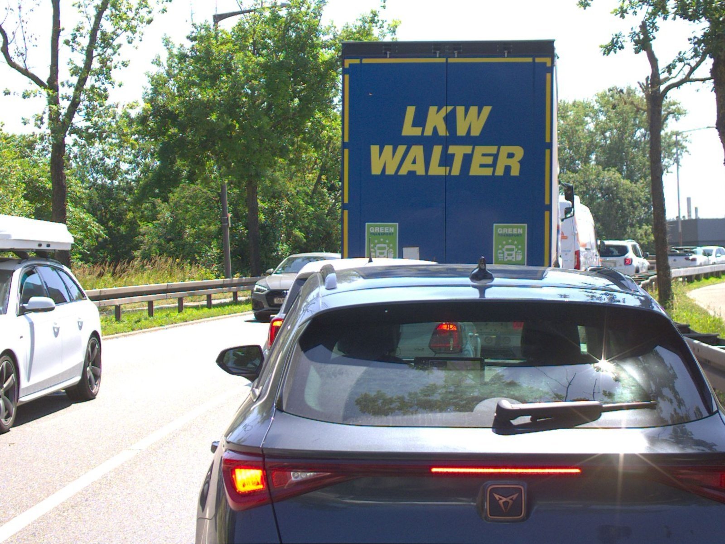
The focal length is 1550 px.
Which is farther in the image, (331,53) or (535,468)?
(331,53)

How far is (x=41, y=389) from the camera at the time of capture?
525 inches

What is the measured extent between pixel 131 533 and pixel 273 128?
104ft

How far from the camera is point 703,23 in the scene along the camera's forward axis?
1429 cm

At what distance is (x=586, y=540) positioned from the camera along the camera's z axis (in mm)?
3861

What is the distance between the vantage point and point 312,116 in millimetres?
40340

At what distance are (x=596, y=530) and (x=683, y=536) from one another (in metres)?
0.22

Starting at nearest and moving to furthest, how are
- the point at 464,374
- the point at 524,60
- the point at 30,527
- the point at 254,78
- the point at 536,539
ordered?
1. the point at 536,539
2. the point at 464,374
3. the point at 30,527
4. the point at 524,60
5. the point at 254,78

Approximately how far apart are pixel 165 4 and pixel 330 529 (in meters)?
25.4

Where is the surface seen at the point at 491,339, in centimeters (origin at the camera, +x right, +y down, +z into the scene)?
(36, 19, 433)

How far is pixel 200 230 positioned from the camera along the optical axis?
55.8 meters

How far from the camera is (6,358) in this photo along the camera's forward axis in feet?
41.9

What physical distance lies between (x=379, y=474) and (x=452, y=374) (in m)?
0.55

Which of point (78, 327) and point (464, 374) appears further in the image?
point (78, 327)

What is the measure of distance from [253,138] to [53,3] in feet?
41.9

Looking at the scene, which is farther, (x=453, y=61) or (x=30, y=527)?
(x=453, y=61)

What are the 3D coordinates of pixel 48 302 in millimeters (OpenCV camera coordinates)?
(-2841, 276, 13992)

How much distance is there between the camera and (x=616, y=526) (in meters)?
3.86

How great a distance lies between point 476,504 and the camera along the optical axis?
3883mm

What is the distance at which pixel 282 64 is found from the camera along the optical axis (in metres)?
39.2

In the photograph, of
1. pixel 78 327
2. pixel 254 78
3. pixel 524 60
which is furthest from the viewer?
pixel 254 78

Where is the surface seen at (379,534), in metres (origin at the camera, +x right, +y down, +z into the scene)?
(0.04, 0.66, 3.94)

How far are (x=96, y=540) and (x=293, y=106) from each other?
31332 mm
